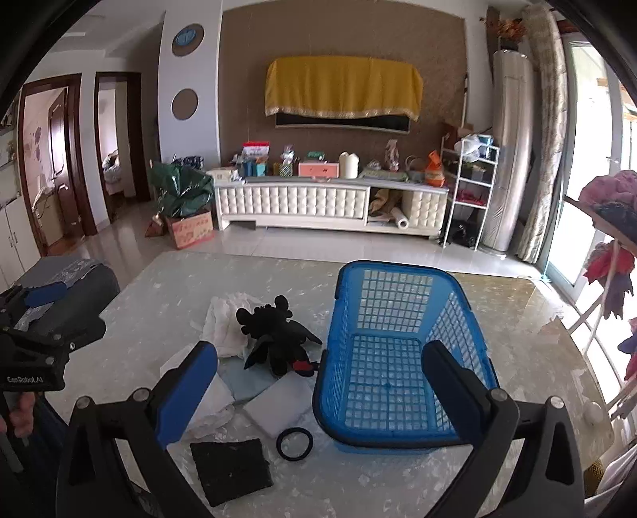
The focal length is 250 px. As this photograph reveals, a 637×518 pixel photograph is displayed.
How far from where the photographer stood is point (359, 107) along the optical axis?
4.779ft

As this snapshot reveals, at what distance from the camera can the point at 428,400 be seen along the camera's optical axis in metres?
0.294

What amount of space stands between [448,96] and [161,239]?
259.3 centimetres

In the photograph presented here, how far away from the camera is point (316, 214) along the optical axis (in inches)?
66.30

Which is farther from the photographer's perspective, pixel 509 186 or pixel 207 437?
pixel 509 186

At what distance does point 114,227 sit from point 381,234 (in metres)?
2.890

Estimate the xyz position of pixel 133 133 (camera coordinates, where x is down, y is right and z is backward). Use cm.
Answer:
(-194.3, -262.6, -224.4)

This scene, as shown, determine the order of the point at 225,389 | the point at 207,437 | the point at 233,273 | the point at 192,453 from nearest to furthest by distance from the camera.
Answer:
the point at 192,453, the point at 207,437, the point at 225,389, the point at 233,273

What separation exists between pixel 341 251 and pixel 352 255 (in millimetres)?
80

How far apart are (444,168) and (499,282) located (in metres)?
1.293

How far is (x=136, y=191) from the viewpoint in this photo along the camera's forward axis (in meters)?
2.686

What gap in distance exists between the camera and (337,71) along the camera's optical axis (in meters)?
1.311

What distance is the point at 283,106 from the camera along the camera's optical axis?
58.71 inches

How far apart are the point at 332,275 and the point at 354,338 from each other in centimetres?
19.3

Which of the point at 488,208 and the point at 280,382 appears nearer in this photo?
the point at 280,382

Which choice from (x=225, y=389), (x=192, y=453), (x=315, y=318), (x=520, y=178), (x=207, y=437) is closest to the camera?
(x=192, y=453)

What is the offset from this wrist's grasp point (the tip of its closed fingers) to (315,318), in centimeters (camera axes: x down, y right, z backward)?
(4.7, -1.2, -31.3)

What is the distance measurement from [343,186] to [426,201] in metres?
0.603

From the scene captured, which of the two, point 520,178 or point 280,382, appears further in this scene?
point 520,178

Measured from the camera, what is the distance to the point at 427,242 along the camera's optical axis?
170.6 centimetres

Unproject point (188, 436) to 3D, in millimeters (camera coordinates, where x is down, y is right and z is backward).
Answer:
(217, -175, -233)

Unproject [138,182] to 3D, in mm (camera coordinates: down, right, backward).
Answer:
(-1299, -2627, -2624)

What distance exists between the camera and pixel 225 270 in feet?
1.866

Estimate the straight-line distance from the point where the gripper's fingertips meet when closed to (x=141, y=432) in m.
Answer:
0.100

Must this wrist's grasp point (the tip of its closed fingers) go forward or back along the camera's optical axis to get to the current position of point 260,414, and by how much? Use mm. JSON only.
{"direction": "forward", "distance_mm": 132}

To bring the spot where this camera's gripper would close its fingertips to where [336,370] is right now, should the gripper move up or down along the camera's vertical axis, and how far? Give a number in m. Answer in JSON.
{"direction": "down", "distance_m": 0.059}

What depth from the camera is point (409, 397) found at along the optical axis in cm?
30.0
